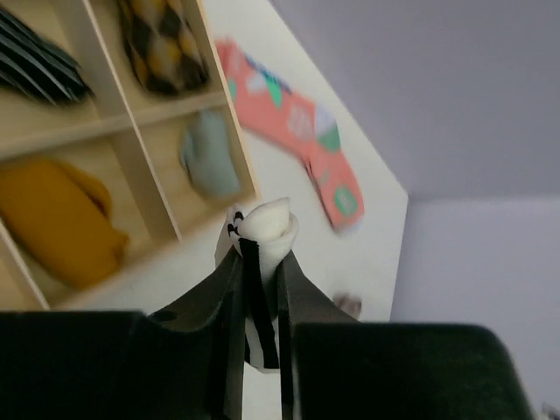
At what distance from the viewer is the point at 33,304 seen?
0.740 ft

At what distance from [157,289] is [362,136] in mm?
499

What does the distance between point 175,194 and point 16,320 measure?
325mm

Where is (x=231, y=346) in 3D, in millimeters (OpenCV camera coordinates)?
(-12, 33, 84)

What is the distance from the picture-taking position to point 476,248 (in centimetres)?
75.1

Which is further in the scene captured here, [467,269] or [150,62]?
[467,269]

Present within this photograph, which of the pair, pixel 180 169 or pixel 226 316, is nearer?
pixel 226 316

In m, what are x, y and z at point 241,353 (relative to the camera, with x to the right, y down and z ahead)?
(-0.012, 0.044, 0.107)

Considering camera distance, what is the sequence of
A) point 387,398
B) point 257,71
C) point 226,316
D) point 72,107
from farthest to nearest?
1. point 257,71
2. point 72,107
3. point 226,316
4. point 387,398

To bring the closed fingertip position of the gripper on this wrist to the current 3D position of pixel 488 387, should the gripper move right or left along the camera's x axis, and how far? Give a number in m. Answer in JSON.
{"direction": "right", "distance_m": 0.024}

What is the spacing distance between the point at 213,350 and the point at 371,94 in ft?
1.98

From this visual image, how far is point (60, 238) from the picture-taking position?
0.752ft

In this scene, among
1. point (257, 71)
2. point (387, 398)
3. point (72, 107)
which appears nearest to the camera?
point (387, 398)

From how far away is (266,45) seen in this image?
465 millimetres

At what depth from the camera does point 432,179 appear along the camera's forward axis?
784mm

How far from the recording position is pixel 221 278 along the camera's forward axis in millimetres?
103

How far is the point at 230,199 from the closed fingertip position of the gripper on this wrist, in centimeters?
22.4

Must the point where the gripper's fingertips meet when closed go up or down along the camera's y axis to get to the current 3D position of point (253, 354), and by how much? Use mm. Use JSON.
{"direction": "down", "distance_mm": 39}

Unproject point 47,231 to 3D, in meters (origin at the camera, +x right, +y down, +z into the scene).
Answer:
(-0.153, 0.013, 0.224)

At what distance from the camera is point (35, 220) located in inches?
8.63

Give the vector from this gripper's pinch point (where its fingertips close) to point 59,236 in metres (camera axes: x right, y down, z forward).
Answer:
(-0.142, -0.001, 0.079)

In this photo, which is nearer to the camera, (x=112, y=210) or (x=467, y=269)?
(x=112, y=210)

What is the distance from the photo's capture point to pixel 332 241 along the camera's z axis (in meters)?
0.58

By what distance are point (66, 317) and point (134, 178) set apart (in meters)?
0.29

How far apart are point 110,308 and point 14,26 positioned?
22.4 centimetres

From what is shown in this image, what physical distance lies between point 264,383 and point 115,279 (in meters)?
0.28

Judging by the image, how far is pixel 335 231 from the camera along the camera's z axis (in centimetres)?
58.9
